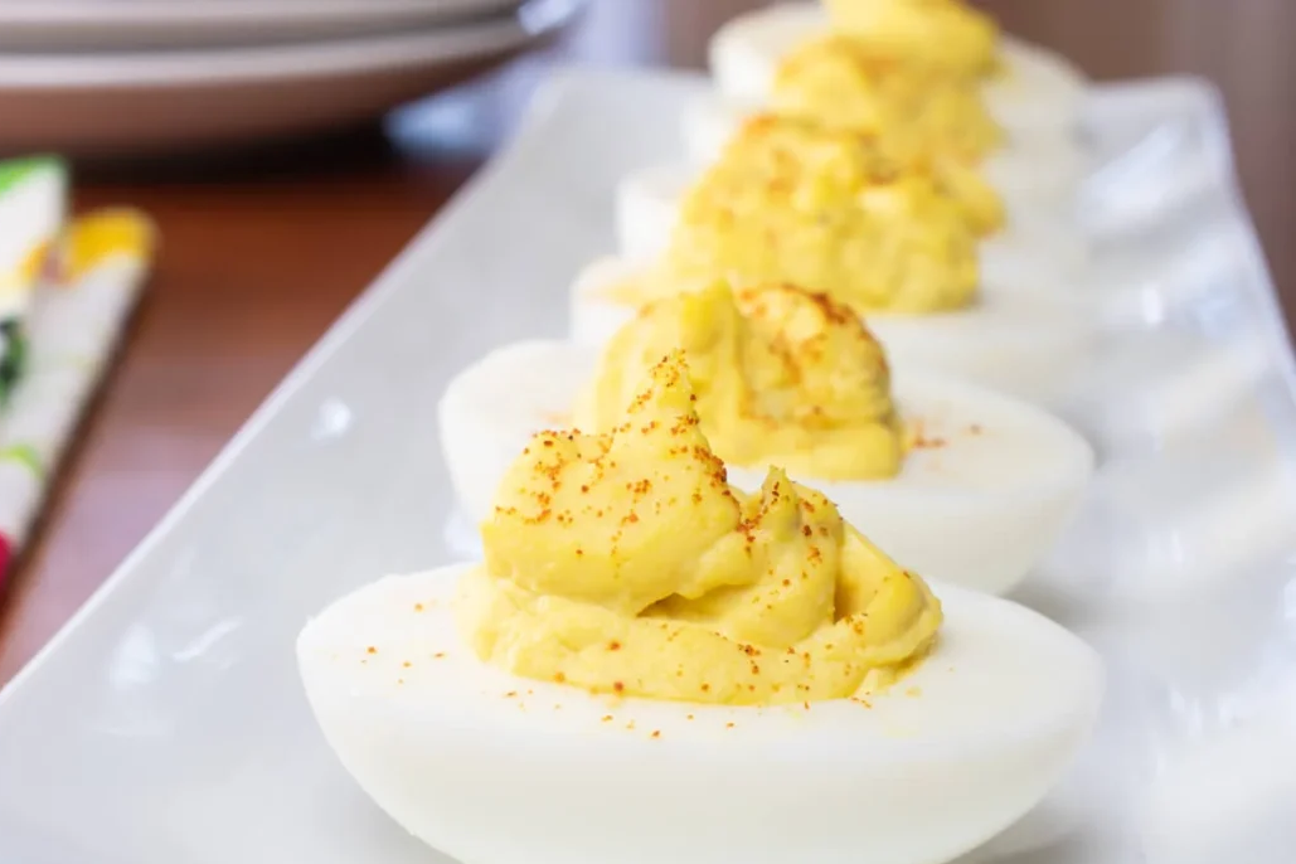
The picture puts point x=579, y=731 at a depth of 22.2cm.
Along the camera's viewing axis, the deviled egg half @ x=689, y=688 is 22.5cm out.
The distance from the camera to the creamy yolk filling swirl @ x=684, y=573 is 22.8cm.
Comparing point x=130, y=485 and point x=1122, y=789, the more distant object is point x=130, y=485.
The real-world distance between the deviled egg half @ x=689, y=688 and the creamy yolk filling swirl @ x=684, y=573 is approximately 0.8cm.
